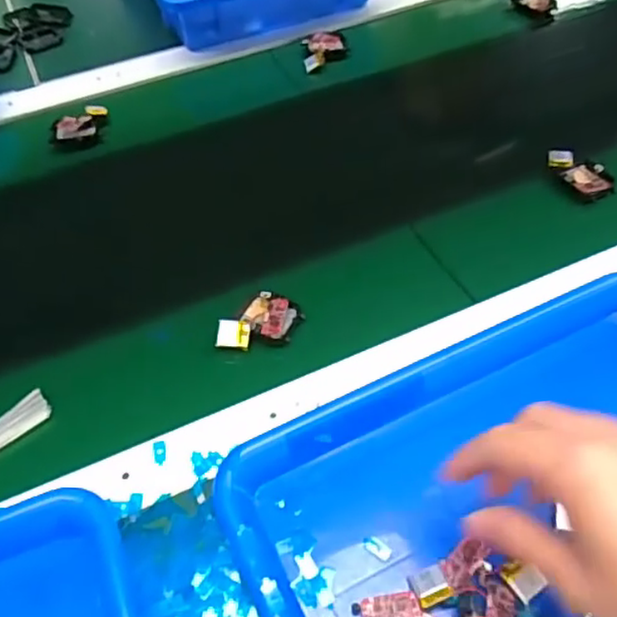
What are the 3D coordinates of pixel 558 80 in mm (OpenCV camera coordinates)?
(423, -386, 1094)

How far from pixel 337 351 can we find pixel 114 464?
16.4 centimetres

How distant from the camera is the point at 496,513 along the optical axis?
0.30 metres

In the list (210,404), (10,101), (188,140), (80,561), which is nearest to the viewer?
(80,561)

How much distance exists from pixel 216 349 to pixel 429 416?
15.1cm

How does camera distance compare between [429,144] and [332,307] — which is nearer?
[332,307]

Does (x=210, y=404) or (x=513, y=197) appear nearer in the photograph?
(x=210, y=404)

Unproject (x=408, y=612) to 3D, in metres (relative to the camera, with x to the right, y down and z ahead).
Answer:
(0.052, 0.158, 0.336)

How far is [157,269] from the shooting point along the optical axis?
0.73m

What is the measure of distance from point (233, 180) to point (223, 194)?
1.9 cm

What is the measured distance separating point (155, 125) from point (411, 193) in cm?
65.2

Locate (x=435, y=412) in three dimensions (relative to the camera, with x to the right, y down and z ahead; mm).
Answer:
(80, 65, 406)

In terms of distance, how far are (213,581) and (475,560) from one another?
5.69 inches

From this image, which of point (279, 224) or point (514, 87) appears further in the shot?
point (514, 87)

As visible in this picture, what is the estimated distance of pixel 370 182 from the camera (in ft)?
3.84

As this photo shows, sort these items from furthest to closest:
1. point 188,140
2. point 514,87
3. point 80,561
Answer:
1. point 514,87
2. point 188,140
3. point 80,561

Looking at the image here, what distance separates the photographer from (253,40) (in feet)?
2.30

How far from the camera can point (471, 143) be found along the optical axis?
45.70 inches

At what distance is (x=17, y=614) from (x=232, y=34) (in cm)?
56.8

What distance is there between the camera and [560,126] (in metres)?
1.13

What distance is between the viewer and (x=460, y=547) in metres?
0.36

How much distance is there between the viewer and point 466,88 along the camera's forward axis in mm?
1117

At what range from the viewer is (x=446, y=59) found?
1093 millimetres
